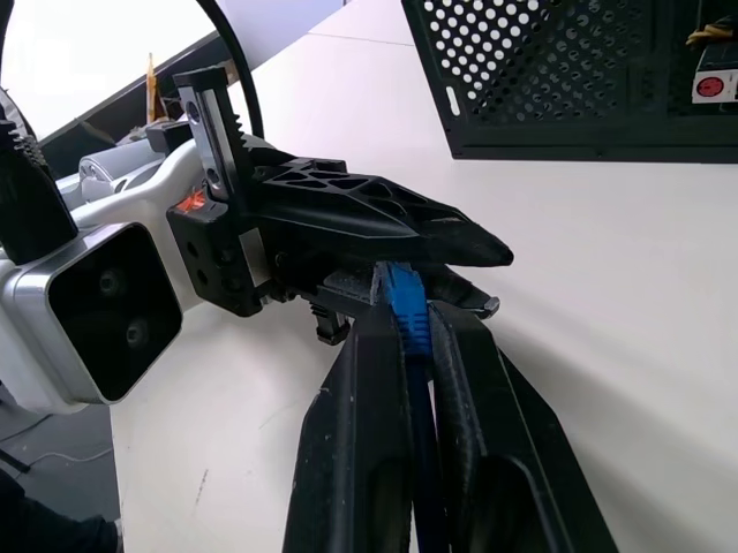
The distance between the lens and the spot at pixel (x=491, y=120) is 10.5 inches.
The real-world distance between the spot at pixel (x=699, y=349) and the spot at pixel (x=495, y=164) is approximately 6.3 inches.
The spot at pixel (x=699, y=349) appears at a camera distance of 6.4 inches.
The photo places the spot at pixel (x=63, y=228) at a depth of 4.8 inches.
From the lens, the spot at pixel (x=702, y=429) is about 5.8 inches away.
